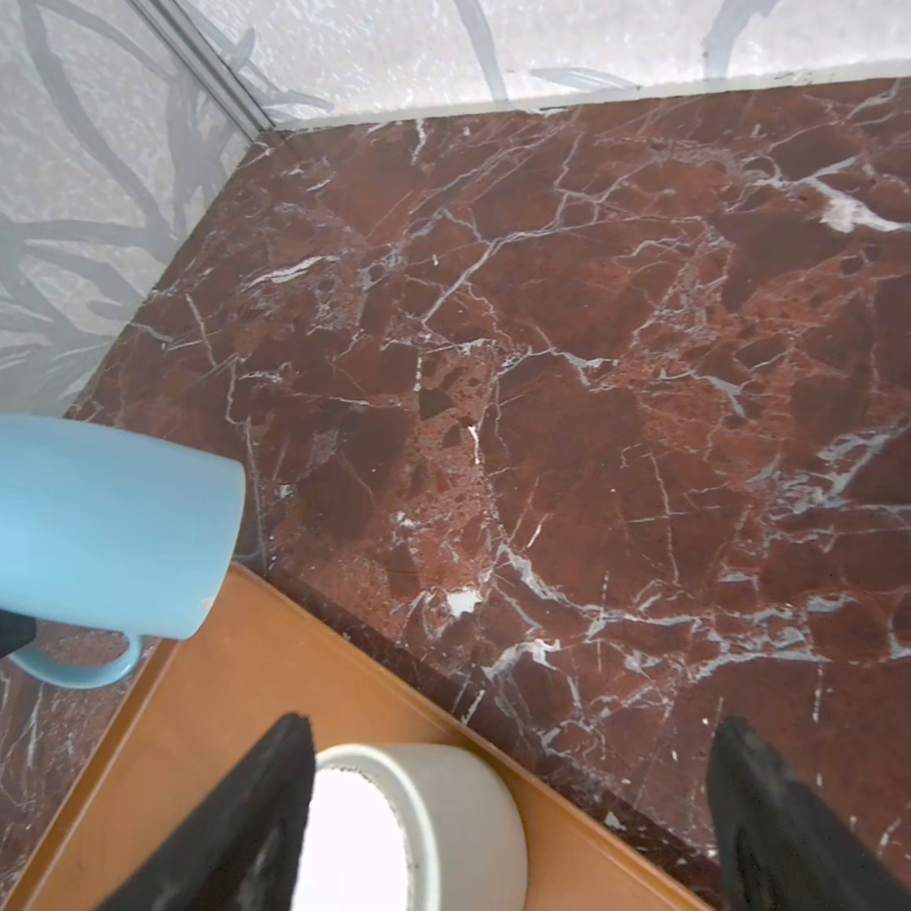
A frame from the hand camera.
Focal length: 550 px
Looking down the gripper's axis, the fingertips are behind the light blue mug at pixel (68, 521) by twelve centimetres.
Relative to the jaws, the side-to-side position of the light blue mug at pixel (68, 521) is seventeen centimetres to the left.
